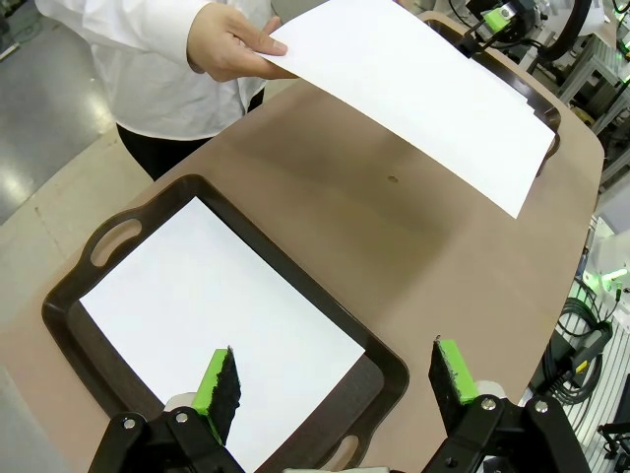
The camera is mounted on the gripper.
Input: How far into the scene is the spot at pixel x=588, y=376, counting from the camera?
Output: about 584 mm
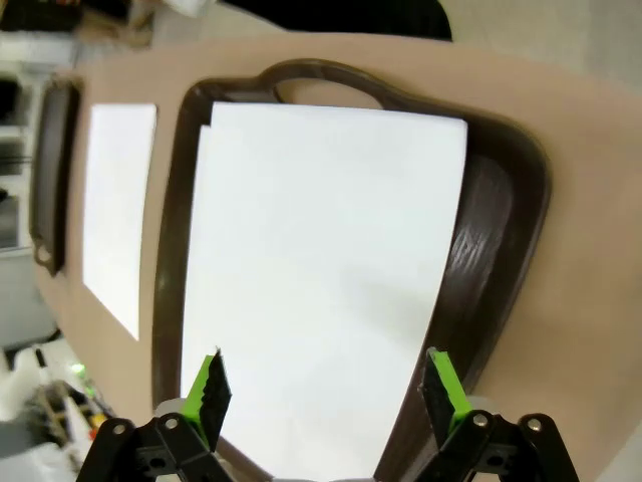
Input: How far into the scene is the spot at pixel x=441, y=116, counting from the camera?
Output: about 174 mm
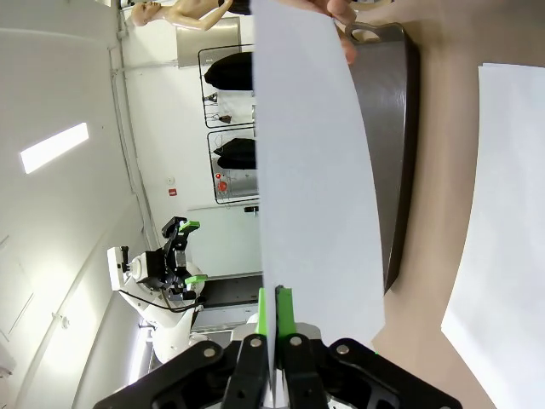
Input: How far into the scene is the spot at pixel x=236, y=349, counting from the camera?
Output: about 100 mm
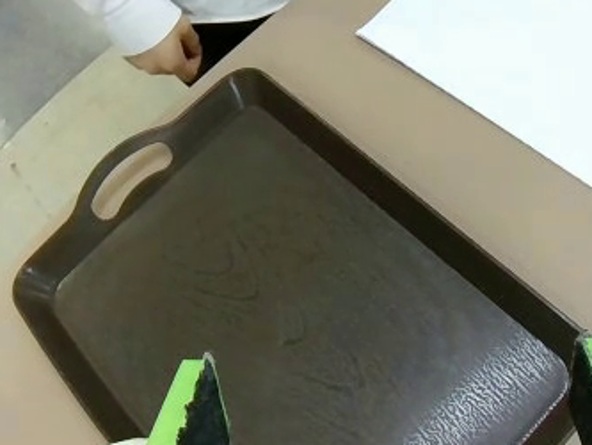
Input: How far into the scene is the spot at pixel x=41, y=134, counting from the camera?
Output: about 1643 mm
